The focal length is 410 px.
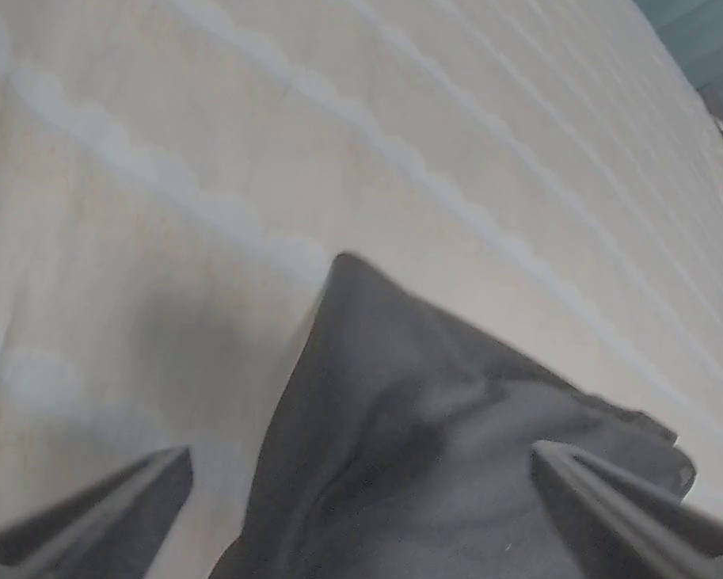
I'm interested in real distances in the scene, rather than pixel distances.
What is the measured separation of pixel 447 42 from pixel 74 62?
8.66 inches

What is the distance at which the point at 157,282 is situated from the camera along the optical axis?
0.124 m

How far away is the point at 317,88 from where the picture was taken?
17.4 centimetres

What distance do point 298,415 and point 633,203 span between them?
0.386 m

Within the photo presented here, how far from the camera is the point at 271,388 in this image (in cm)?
13.7

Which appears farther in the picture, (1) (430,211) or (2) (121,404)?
(1) (430,211)

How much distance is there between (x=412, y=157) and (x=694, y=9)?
5.512ft

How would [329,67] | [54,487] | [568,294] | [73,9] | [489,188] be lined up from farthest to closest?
[568,294] → [489,188] → [329,67] → [73,9] → [54,487]

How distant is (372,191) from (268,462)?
0.385 ft

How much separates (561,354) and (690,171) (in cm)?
60.1

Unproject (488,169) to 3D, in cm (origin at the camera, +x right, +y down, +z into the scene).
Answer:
(7.6, -7.0, 23.1)

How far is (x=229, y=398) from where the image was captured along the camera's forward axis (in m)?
0.129

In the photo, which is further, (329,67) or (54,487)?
(329,67)

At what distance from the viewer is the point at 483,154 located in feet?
0.760

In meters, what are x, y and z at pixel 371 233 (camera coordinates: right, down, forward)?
(0.004, -0.024, 0.174)

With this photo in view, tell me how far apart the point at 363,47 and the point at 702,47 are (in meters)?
1.758

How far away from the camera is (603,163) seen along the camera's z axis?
335 millimetres

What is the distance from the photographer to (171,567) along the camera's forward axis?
0.353ft

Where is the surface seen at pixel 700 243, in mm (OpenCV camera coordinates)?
(488, -56, 487)

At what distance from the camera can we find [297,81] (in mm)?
169

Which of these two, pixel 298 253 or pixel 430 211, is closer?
pixel 298 253

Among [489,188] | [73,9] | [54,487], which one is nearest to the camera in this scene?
[54,487]

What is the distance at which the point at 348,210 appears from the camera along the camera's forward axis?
0.170 m
